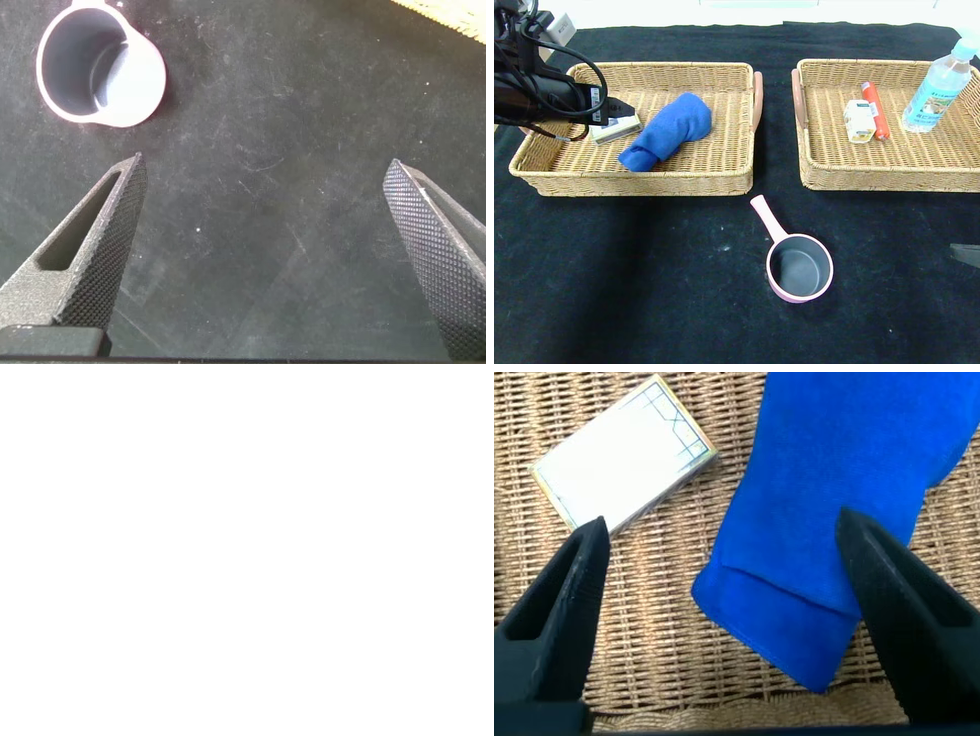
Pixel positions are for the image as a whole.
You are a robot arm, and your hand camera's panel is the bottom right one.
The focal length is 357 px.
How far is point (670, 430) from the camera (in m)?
0.212
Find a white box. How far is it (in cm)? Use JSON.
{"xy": [623, 469], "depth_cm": 21.2}
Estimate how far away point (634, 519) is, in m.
0.218
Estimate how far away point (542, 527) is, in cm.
22.7
